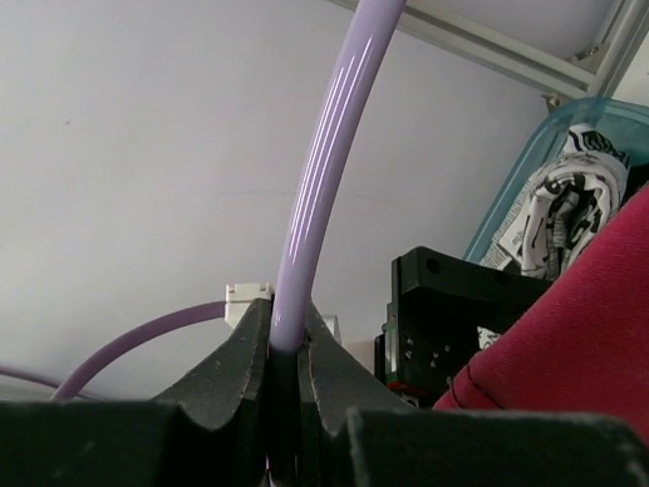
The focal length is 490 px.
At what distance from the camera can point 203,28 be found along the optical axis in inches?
22.63

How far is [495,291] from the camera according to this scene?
0.220 m

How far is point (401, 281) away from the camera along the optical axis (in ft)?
0.734

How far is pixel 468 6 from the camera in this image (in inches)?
24.96

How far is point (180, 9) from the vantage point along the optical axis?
22.09 inches

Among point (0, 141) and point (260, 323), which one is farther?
point (0, 141)

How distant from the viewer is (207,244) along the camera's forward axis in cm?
68.8

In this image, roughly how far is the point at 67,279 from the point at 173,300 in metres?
0.151

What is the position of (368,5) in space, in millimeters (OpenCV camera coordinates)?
(7, -38, 78)

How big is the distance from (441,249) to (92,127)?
0.523 metres

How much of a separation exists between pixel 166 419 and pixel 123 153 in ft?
2.122

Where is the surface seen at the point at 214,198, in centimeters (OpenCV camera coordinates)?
(-15.1, -6.1, 66.4)

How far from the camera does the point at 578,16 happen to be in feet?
2.207

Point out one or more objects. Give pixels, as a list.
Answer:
- hanger (321, 160)

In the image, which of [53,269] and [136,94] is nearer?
[136,94]

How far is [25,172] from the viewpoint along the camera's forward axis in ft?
1.978

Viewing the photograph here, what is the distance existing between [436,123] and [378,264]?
0.728ft

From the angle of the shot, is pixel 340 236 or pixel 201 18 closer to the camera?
pixel 201 18
